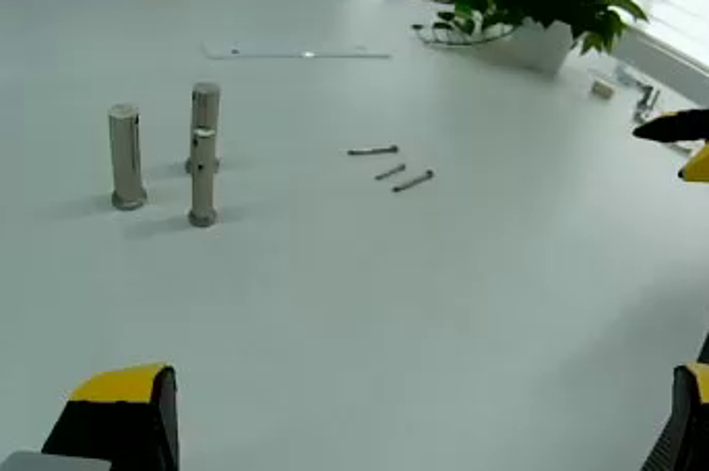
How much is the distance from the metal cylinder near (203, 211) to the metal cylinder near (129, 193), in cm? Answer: About 5 centimetres apart.
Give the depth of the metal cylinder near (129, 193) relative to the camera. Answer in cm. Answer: 24 centimetres, roughly.
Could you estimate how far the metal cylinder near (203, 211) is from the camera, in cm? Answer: 25 centimetres or so.
